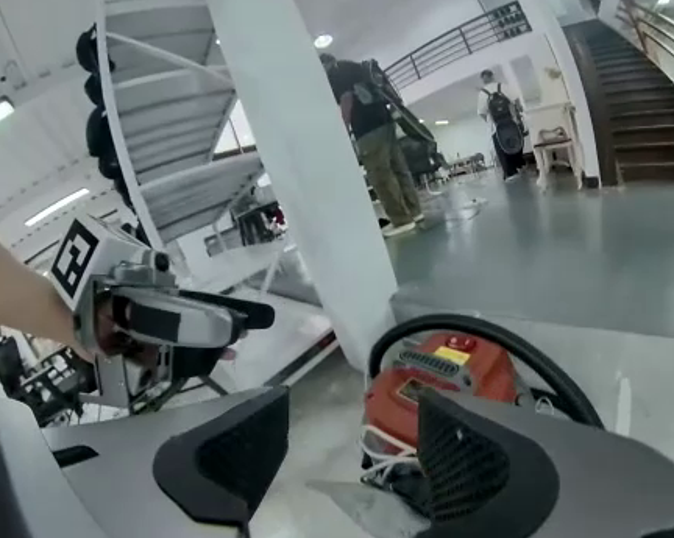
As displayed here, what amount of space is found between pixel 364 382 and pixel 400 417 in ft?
2.346

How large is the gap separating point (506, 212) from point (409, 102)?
5861 mm

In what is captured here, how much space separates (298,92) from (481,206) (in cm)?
184.1

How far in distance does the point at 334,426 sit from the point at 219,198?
1384 millimetres

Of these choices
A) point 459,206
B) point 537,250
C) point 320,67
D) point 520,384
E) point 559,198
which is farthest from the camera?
point 459,206

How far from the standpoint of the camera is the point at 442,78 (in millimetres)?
4620

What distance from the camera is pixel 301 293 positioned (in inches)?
62.28

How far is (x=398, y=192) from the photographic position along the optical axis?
1.872 meters

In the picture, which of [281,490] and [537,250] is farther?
[537,250]

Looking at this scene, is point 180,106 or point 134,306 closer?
point 134,306

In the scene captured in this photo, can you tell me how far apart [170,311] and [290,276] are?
180.0 cm

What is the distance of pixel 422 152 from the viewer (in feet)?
10.012

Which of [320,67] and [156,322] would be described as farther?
[320,67]

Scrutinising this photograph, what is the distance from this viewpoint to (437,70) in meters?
4.576

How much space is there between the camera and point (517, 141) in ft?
9.010

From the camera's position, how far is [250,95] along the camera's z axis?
0.671 m

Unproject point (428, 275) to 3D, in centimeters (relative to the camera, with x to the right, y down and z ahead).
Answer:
(40.2, 2.7, 99.7)

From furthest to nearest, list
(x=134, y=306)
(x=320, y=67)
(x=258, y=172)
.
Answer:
(x=258, y=172) > (x=320, y=67) > (x=134, y=306)

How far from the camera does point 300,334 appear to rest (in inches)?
45.37

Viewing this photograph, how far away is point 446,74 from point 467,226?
5692 millimetres

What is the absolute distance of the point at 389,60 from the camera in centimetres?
522.7

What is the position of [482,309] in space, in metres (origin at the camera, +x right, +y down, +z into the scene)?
(0.443, 0.122, 0.641)

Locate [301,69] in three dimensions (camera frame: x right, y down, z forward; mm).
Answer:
(-121, -665, 649)
